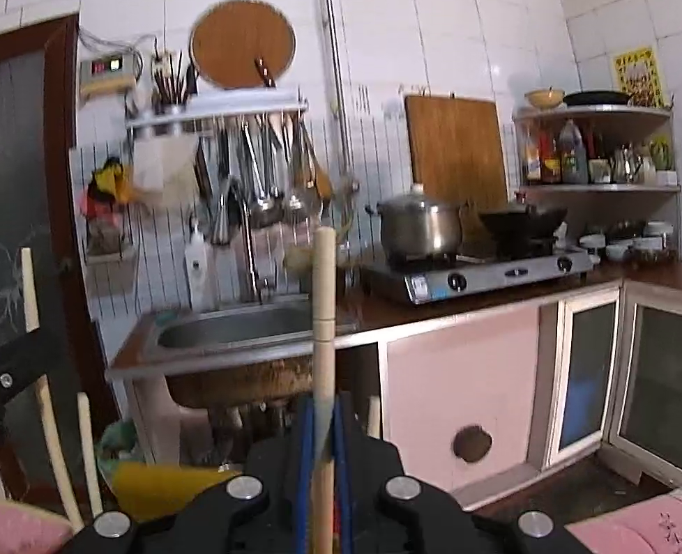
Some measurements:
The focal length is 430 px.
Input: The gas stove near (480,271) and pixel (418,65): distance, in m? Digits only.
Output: 0.929
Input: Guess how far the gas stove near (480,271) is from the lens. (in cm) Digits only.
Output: 112.6
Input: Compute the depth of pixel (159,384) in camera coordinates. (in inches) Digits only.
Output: 39.4
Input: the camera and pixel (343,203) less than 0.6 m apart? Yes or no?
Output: no
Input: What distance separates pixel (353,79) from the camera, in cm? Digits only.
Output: 147.0
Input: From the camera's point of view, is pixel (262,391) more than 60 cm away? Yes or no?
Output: yes
